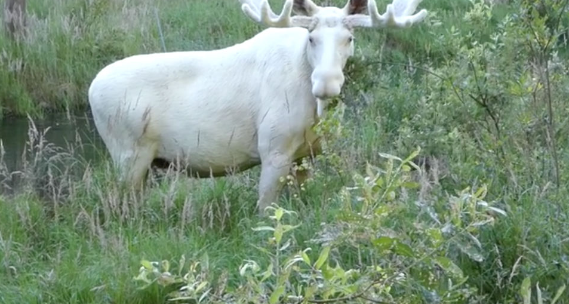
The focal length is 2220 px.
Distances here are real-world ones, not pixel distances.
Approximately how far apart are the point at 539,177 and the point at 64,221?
3.15 meters

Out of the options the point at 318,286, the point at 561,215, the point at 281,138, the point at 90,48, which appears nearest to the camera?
the point at 318,286

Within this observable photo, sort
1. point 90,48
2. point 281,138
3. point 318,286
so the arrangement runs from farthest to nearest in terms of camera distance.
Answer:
point 90,48
point 281,138
point 318,286

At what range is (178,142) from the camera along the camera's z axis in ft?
45.8

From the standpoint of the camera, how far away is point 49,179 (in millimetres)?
13767

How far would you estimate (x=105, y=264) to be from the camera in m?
11.3

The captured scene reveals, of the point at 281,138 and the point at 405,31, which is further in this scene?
the point at 405,31

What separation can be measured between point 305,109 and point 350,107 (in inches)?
132

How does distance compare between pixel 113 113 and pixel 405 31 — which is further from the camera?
pixel 405 31

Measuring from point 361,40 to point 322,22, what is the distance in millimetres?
12820

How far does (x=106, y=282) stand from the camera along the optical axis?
36.3 feet

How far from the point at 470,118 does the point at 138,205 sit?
206 centimetres

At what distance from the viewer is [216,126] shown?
45.2 ft

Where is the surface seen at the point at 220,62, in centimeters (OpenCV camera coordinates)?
(-41, -57, 1412)

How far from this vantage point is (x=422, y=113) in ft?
43.5

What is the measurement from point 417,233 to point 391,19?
4.95 m

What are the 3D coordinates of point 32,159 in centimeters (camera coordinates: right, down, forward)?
(-222, 6, 1956)

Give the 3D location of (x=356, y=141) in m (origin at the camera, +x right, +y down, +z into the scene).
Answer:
(0.49, -0.07, 14.93)

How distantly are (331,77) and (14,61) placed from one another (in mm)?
13775

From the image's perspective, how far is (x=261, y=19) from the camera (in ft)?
43.1

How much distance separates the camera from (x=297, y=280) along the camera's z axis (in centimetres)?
1077

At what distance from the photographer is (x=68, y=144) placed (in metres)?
17.6
